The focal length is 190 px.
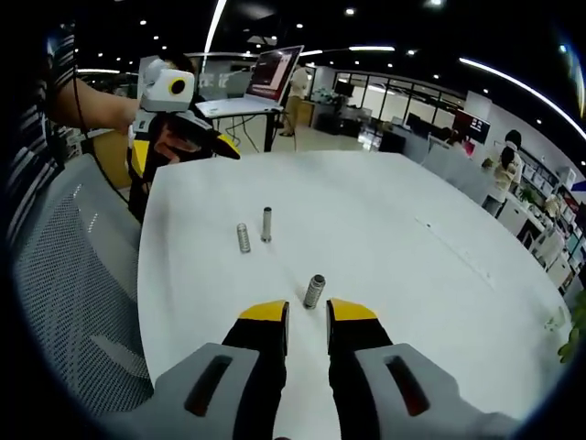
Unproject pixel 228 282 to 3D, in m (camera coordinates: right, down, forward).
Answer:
(-0.092, 0.083, 0.224)

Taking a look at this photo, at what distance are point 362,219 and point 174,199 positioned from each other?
39.6cm

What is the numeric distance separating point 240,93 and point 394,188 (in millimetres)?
5299

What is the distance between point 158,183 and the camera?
0.38 m

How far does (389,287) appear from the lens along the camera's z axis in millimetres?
253

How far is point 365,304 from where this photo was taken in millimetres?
226

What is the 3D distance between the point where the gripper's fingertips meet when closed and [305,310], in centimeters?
9.9

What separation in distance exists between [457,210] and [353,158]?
0.46 meters

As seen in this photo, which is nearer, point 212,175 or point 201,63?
point 212,175

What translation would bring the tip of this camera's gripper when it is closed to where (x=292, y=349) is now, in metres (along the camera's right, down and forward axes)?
(-0.013, 0.077, 0.043)

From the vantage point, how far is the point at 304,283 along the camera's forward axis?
0.801ft

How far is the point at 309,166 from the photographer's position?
0.58m

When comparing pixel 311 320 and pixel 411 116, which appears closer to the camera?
pixel 311 320

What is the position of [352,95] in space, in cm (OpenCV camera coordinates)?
(133.4, -318.0, 426.9)

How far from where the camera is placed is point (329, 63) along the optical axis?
468.5 centimetres

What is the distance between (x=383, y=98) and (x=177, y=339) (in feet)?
20.86

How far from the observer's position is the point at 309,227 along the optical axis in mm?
340

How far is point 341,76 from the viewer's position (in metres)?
4.82

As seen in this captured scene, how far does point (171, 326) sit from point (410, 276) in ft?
1.14

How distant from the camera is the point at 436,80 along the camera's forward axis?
344.6cm

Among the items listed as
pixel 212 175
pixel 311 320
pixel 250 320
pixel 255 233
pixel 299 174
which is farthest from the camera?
pixel 299 174

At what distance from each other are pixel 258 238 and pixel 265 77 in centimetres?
67.8

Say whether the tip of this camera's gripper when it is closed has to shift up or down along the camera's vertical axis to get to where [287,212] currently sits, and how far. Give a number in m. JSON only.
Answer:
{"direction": "up", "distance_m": 0.071}

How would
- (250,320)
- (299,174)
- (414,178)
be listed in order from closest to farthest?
(250,320) < (299,174) < (414,178)

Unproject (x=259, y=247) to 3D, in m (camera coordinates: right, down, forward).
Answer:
(-0.062, 0.046, 0.283)

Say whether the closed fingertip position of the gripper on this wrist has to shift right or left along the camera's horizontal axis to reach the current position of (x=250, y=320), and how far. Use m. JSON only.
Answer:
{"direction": "left", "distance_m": 0.028}

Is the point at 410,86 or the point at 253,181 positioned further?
the point at 410,86
